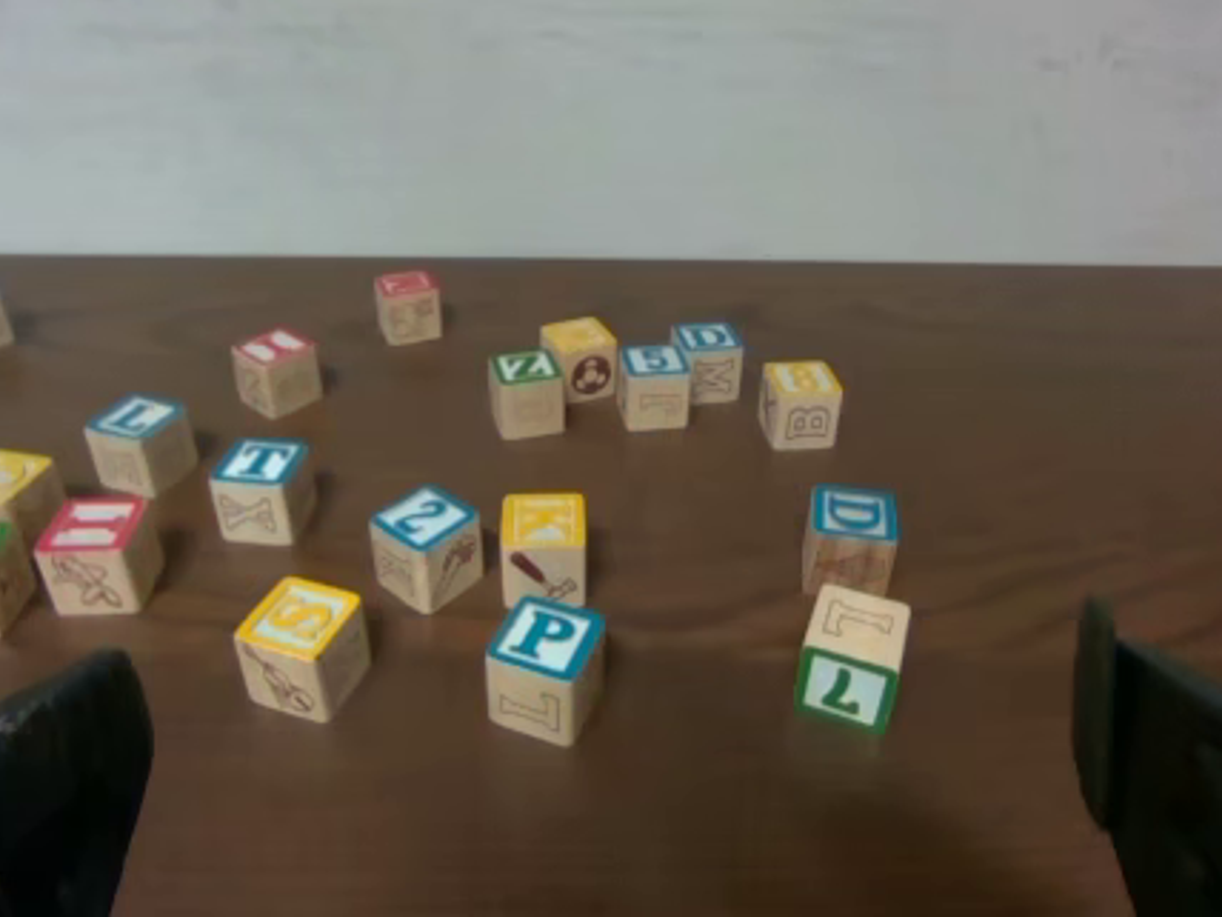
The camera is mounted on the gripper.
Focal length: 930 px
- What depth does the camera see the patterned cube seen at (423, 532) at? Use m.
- 0.333 m
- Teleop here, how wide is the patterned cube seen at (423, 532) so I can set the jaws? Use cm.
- 4.3 cm
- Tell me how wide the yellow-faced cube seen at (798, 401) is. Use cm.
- 3.6 cm
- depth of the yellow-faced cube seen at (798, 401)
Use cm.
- 42.5 cm
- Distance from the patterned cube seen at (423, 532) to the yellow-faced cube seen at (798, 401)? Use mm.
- 185 mm
